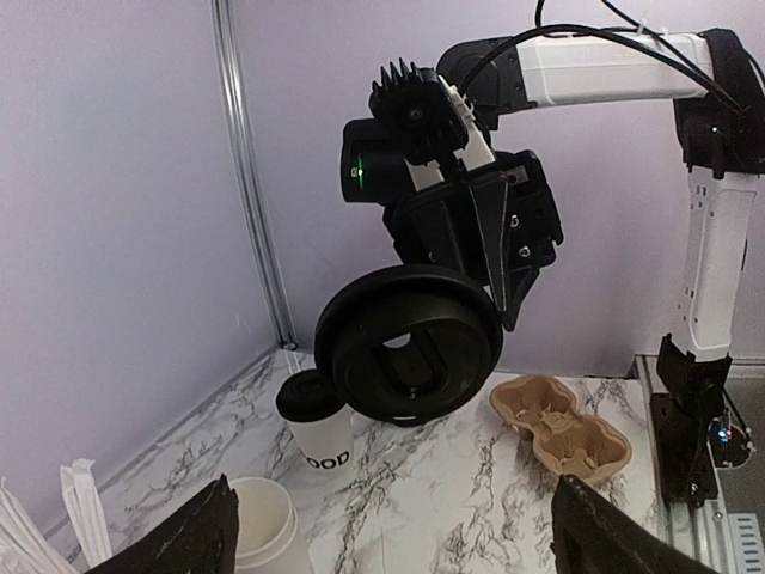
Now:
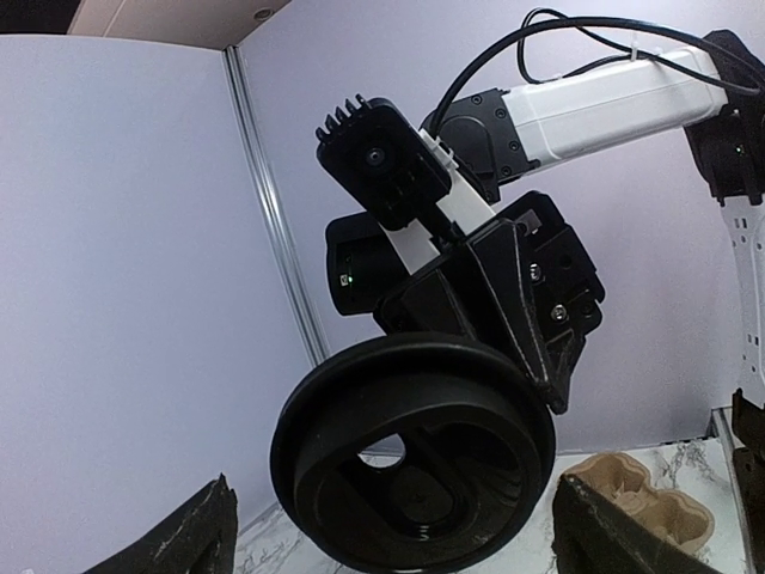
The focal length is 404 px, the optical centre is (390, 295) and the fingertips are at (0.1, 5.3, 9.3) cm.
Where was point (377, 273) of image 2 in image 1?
[383, 172]
